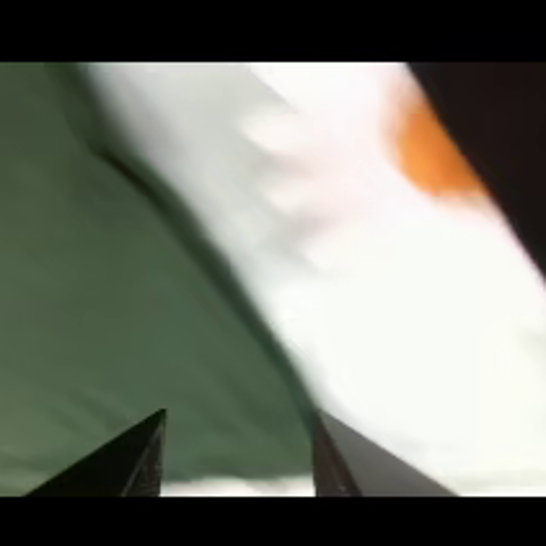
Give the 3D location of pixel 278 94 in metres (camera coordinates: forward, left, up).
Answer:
(0.192, -0.001, 0.056)

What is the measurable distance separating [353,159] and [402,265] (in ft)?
0.132

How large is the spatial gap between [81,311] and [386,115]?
0.173 m

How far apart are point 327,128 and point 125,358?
157mm

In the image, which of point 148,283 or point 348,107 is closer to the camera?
point 348,107

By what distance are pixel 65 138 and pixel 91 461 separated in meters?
0.140

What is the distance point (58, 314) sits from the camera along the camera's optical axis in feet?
0.947

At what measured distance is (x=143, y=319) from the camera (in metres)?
0.268

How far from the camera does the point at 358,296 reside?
0.720 feet

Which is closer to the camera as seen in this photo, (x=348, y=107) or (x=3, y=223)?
(x=348, y=107)

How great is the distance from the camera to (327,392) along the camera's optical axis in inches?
9.81

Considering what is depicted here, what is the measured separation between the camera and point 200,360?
26.8cm

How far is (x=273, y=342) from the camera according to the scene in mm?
247

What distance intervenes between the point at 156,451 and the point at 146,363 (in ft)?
0.377

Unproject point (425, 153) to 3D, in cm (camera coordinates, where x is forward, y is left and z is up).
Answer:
(18.4, -4.5, 3.5)

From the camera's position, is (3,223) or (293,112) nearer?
(293,112)

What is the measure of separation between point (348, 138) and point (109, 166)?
96 mm

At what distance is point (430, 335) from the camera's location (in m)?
0.216

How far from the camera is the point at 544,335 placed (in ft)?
0.655

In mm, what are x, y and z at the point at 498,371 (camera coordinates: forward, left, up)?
(213, -79, -35)

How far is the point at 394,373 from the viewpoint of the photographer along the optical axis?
0.231 m
